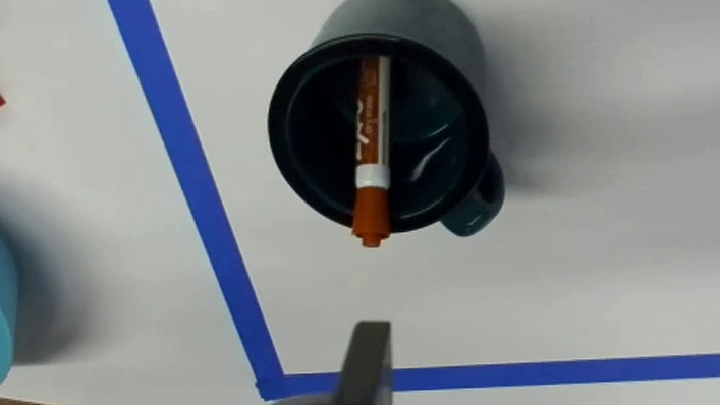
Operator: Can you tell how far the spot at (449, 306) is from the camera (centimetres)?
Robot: 51 cm
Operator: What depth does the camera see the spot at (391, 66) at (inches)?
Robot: 15 in
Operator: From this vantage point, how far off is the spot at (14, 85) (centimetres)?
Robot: 48 cm
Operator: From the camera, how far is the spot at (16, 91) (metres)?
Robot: 0.48 m
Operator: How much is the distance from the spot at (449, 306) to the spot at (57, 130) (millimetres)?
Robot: 274 mm
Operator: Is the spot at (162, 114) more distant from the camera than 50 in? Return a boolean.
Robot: False
